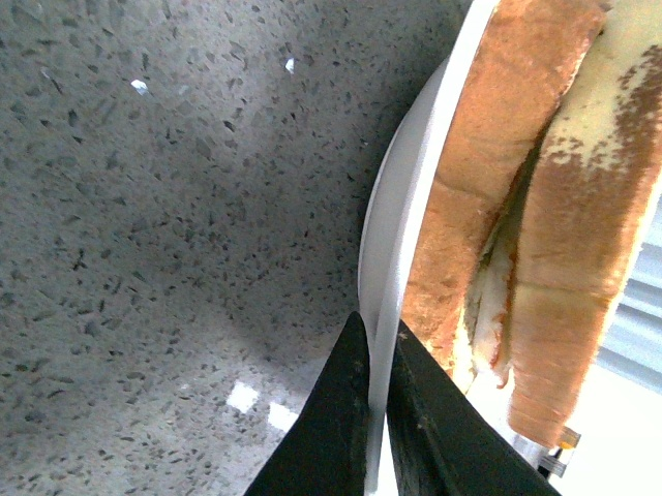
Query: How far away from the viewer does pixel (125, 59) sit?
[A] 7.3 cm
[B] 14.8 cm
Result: A
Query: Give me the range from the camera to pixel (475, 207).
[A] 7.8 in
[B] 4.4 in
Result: B
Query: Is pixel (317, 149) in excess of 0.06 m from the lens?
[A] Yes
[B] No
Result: A
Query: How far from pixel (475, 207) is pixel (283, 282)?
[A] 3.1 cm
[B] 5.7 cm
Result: B
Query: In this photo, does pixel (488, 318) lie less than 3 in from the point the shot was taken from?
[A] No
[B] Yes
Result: A
